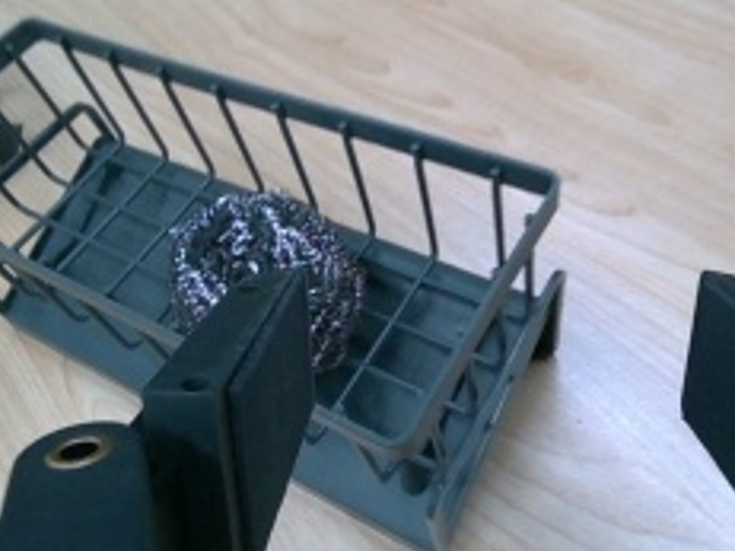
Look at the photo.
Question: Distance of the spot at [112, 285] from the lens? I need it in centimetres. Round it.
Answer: roughly 29 cm

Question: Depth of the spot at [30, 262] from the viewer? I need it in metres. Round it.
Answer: roughly 0.23 m

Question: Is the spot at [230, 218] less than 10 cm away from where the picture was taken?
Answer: no

